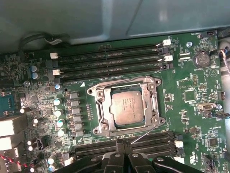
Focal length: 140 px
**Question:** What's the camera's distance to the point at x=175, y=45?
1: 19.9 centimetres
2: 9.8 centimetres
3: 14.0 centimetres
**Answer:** 1

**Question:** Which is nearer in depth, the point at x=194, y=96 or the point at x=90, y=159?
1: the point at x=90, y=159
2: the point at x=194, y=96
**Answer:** 1

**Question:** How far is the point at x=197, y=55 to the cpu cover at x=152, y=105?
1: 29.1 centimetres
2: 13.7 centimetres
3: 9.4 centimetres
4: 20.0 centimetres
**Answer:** 3

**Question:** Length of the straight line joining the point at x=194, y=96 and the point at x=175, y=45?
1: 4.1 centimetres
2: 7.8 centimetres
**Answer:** 2

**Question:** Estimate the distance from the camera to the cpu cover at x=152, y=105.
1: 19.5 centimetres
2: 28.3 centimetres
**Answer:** 1

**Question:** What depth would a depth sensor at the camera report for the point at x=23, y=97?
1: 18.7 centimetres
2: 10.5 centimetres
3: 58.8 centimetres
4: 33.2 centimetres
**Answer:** 1

